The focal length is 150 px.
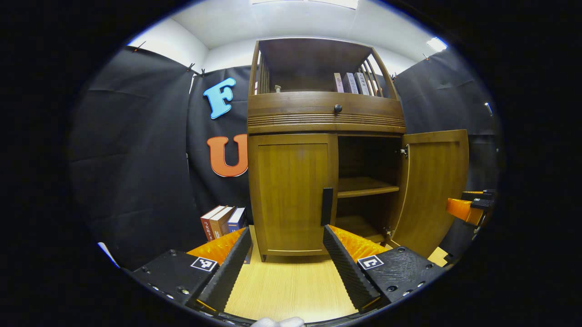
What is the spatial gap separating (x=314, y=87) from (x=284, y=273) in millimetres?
1067

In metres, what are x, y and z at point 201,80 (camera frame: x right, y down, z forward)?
(-0.672, -0.746, 0.781)

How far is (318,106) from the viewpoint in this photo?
40.1cm

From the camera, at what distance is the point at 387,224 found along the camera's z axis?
18.37 inches

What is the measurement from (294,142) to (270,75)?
2.082 ft

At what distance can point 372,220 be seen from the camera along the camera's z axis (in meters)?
0.60

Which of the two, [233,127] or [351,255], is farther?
[233,127]

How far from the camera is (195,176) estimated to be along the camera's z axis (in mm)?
836

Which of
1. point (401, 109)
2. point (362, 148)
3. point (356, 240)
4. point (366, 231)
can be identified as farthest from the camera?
point (362, 148)

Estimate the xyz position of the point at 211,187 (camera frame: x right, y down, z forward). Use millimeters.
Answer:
(-511, 167, 850)

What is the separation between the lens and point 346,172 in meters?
0.73

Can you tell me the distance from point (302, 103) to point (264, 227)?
1.553 feet

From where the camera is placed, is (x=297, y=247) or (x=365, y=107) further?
(x=297, y=247)

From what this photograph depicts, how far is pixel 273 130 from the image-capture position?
1.338 ft

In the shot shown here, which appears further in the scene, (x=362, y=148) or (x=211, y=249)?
(x=362, y=148)

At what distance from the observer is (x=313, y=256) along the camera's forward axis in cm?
54.0

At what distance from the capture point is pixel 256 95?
40.5 centimetres

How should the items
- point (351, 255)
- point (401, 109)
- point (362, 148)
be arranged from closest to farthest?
point (351, 255), point (401, 109), point (362, 148)

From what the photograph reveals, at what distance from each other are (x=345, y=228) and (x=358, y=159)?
412 millimetres

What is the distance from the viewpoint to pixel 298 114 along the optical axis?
40.5 centimetres

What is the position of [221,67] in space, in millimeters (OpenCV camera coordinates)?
(-541, -895, 818)

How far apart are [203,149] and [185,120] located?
0.865 feet

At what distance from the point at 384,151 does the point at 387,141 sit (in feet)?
0.18
